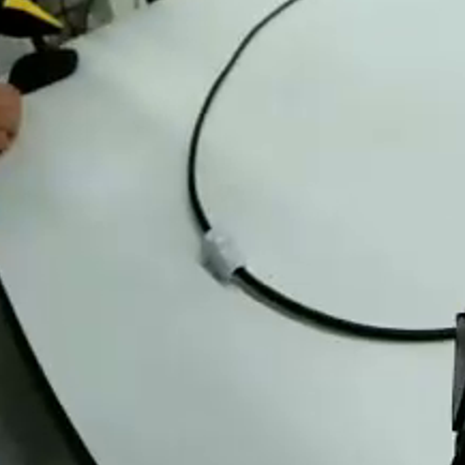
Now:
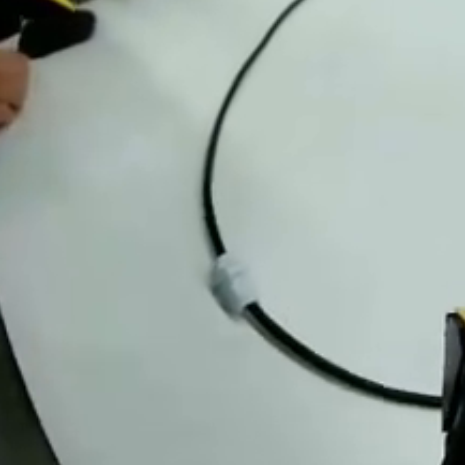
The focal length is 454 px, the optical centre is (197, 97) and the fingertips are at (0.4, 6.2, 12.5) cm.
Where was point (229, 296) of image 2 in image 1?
[218, 265]
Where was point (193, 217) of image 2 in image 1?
[182, 210]
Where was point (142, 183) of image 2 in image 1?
[134, 192]
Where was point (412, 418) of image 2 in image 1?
[391, 355]
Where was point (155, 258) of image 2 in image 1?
[152, 253]
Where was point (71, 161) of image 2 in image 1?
[67, 177]
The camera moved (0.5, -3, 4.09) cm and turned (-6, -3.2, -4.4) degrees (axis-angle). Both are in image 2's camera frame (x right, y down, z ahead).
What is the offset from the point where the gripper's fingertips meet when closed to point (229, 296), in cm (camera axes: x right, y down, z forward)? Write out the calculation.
In image 1: (218, 265)
Lens distortion: large, but it has little effect on this depth
Without the rotation = (218, 265) rotated by (6, 3.2, 4.4) degrees = (232, 215)
Disparity in y = 215 − 296 = -81 px
Pixels from centre = 215 − 97 = 118 px
Depth = (focal length × move down − pixels from centre × move ahead) ÷ disparity = (454 × (-3) − 118 × 4.09) ÷ (-81) = (-1362 − 482.62) ÷ (-81) = -1844.62 ÷ (-81) = 22.8 cm
Right of the camera ≈ 1.7 cm
Down from the camera ≈ 10.7 cm
From the fingertips = (right, down, depth) − fingertips = (1.7, 10.7, 22.8) − (0.4, 6.2, 12.5) = (1.3, 4.5, 10.3) cm
Would closing now pinch that exact spot? no
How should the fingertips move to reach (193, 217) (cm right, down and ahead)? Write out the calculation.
In image 1: (182, 210)
Lens distortion: small
Without the rotation = (182, 210) rotated by (6, 3.2, 4.4) degrees = (201, 160)
Disparity in y = 160 − 217 = -57 px
Pixels from centre = 160 − 97 = 63 px
Depth = (focal length × move down − pixels from centre × move ahead) ÷ disparity = (454 × (-3) − 63 × 4.09) ÷ (-57) = (-1362 − 257.67) ÷ (-57) = -1619.67 ÷ (-57) = 28.4 cm
Right of the camera ≈ -0.2 cm
Down from the camera ≈ 7.7 cm
From the fingertips = (right, down, depth) − fingertips = (-0.2, 7.7, 28.4) − (0.4, 6.2, 12.5) = (-0.6, 1.5, 15.9) cm
Would closing now pinch that exact spot? no
